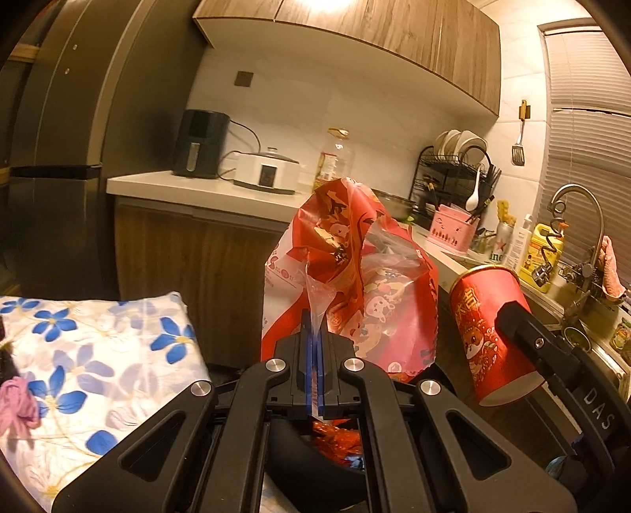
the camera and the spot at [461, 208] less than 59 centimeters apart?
no
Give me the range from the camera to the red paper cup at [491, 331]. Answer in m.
0.111 meters
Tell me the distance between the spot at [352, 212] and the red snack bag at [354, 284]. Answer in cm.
4.5 centimeters
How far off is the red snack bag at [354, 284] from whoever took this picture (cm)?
13.2 centimeters
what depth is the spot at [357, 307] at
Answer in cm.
12.8 centimeters
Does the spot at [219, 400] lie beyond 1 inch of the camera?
yes
